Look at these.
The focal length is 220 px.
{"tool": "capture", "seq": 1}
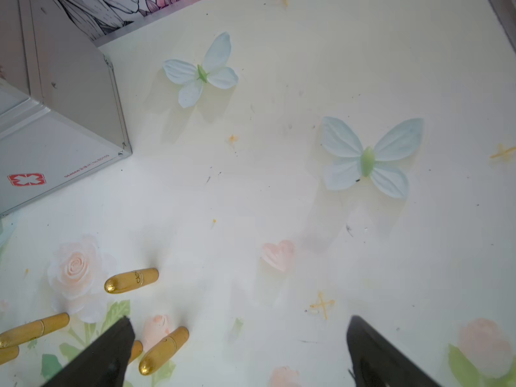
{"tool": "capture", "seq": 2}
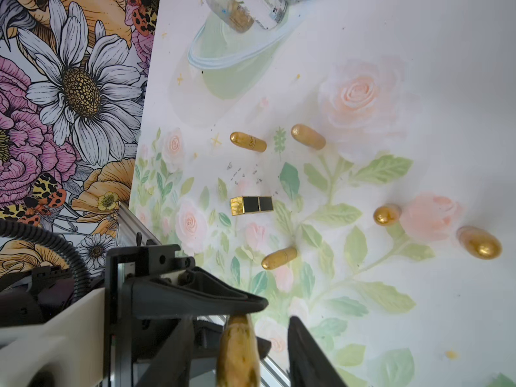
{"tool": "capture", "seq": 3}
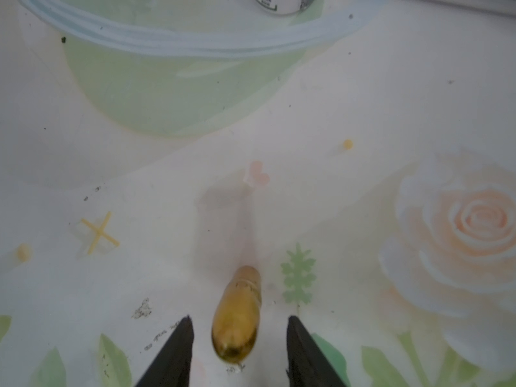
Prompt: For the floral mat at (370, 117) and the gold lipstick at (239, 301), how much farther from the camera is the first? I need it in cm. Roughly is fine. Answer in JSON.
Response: {"answer_cm": 6}

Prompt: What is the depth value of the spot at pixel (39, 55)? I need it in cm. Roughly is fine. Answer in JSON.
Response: {"answer_cm": 16}

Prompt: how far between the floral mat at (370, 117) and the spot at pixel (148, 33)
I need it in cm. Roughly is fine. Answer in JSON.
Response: {"answer_cm": 17}

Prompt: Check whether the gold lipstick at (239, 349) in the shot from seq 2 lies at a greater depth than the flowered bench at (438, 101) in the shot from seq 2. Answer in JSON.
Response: {"answer": false}

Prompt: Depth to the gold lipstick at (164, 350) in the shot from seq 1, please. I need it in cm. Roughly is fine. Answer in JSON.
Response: {"answer_cm": 20}

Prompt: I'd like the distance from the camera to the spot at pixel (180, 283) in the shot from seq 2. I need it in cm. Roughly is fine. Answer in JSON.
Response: {"answer_cm": 16}

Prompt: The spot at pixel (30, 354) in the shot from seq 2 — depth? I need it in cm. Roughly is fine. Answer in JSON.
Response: {"answer_cm": 7}

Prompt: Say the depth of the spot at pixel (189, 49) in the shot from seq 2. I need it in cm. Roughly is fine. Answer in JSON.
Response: {"answer_cm": 47}

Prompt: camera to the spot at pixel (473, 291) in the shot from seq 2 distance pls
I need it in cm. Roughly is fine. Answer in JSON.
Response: {"answer_cm": 22}

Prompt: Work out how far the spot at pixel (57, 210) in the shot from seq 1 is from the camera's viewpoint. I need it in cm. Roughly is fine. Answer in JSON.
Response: {"answer_cm": 30}

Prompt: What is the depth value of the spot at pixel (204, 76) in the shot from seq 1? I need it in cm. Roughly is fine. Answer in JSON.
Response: {"answer_cm": 31}

